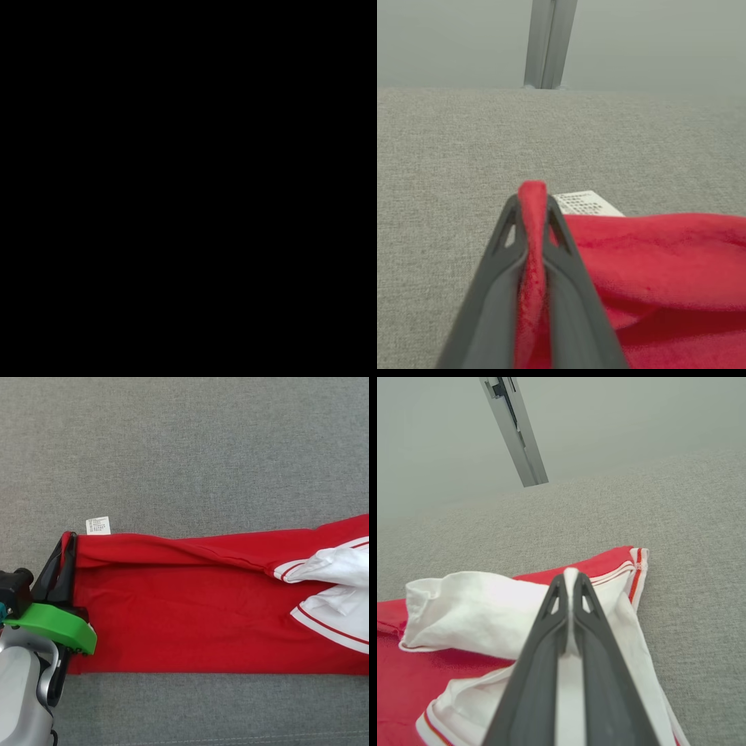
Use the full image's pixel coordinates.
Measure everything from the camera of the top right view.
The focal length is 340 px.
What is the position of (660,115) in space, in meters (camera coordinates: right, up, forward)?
(0.093, 0.065, 0.332)

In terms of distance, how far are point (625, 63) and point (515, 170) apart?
1.748 ft

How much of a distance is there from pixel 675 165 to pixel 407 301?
0.206m

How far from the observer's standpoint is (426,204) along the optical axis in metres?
0.183

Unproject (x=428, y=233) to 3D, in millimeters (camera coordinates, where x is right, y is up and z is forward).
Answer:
(-71, -26, 169)

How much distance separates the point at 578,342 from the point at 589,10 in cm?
62.5

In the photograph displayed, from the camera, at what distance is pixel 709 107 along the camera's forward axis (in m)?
0.377

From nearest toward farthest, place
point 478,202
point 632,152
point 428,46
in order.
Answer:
point 478,202, point 632,152, point 428,46

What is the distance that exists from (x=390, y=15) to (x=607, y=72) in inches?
16.08

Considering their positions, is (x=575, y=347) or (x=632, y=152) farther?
(x=632, y=152)

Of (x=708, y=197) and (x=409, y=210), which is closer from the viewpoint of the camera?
(x=409, y=210)

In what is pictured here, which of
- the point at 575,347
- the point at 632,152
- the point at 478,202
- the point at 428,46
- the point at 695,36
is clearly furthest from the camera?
the point at 695,36

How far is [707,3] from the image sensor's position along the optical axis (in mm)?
643

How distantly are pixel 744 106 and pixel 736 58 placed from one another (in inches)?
16.29

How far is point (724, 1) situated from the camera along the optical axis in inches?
25.58

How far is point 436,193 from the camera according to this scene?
0.629 feet

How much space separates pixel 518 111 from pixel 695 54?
552 mm

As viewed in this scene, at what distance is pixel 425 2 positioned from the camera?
1.651 ft

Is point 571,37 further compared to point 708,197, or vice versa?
point 571,37

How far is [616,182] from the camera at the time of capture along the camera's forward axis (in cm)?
23.1

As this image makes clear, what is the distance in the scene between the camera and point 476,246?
0.169 metres

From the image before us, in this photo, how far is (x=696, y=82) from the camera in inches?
29.68

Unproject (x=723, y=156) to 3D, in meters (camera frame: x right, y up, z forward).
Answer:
(0.129, 0.023, 0.286)
